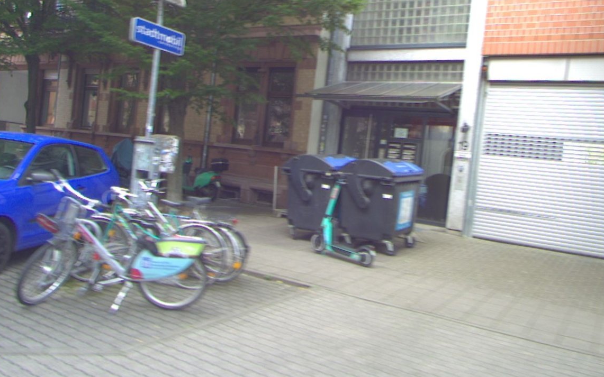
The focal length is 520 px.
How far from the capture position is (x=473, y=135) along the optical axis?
11.0m

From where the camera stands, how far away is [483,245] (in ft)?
33.2

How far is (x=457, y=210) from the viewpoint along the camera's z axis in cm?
1111

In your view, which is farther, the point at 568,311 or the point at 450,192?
the point at 450,192

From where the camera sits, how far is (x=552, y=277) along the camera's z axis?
7684 millimetres

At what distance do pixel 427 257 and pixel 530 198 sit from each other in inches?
139

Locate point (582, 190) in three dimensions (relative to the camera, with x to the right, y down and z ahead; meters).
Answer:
(5.46, 0.03, 9.97)

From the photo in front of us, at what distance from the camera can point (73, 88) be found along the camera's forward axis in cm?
1849

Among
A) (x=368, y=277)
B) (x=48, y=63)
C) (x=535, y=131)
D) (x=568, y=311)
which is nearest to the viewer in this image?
(x=568, y=311)

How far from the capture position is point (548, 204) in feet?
33.7

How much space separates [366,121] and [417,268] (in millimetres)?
7499

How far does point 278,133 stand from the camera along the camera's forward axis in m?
19.1

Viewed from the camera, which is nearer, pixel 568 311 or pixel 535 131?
pixel 568 311

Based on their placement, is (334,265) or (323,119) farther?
(323,119)

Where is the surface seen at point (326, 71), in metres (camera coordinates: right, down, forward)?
(0.62, -2.82, 13.02)

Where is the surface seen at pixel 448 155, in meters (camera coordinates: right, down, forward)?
(3.80, -0.82, 13.42)

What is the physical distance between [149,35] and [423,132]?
22.7 feet

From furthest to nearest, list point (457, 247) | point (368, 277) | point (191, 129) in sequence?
1. point (191, 129)
2. point (457, 247)
3. point (368, 277)

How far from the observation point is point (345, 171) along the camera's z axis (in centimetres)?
830

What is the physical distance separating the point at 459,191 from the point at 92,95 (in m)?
13.8

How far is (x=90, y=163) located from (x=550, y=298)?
6.51 m

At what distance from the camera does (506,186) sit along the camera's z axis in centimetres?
1077

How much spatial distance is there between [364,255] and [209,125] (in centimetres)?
892
